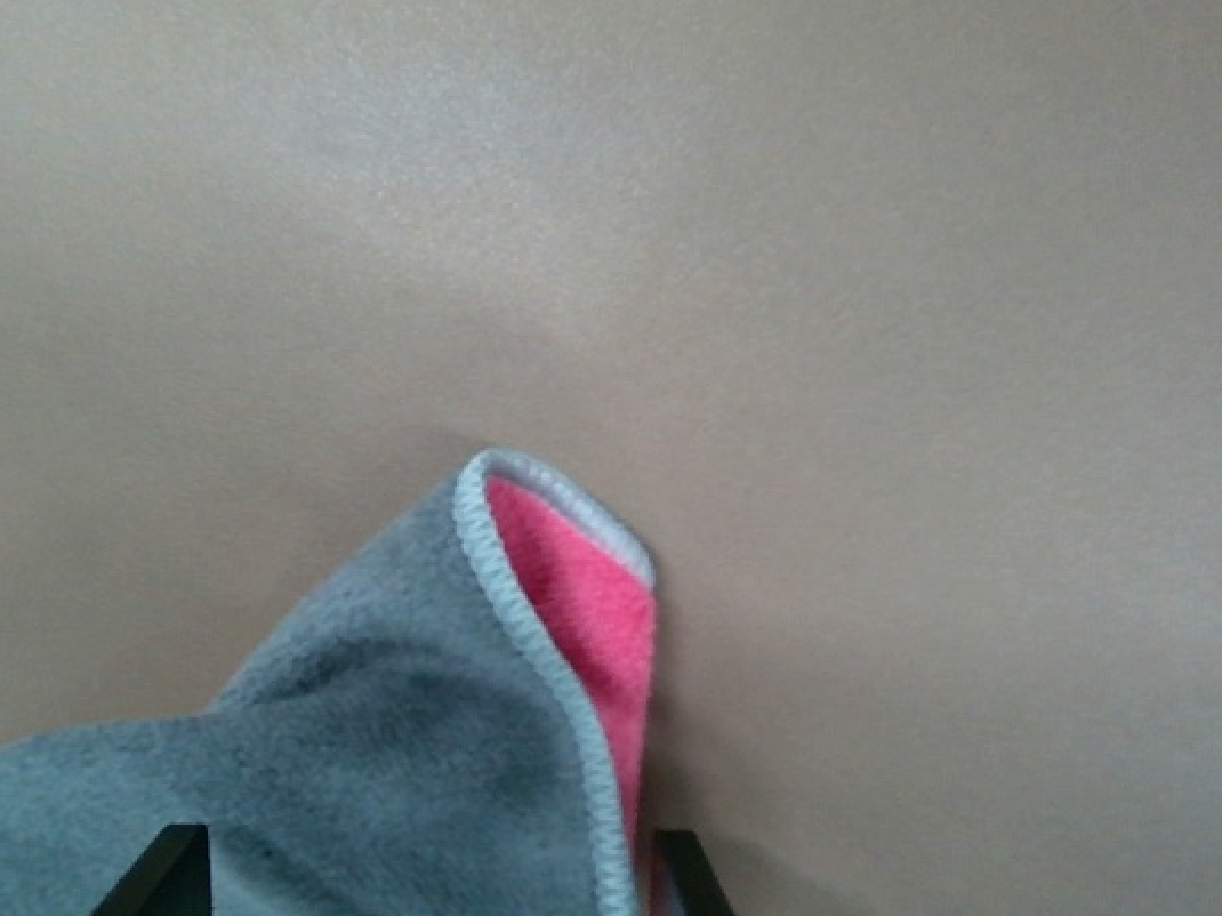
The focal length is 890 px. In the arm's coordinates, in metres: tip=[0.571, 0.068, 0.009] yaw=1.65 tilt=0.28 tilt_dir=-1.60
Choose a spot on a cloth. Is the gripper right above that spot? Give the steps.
Cloth: pixel (403, 809)
Where the gripper would land: (438, 857)
Gap right in the picture ≈ -0.004 m
Gap up in the picture ≈ 0.012 m
Picture right, in the arm's axes = (cos(yaw), sin(yaw)) = (cos(1.65), sin(1.65)) = (-0.079, 0.997)
Picture up, in the arm's axes = (-sin(yaw), cos(yaw)) = (-0.997, -0.079)
Move = gap right × picture right + gap up × picture up = -0.004 × (-0.079, 0.997) + 0.012 × (-0.997, -0.079) = (-0.012, -0.005) m
Target = tip + move = (0.571, 0.068) + (-0.012, -0.005) = (0.559, 0.063) m
Length of the move = √((-0.012)² + (-0.005)²) = 0.013 m
Lined up (within 0.02 m)? 0.013 < 0.02, so yes
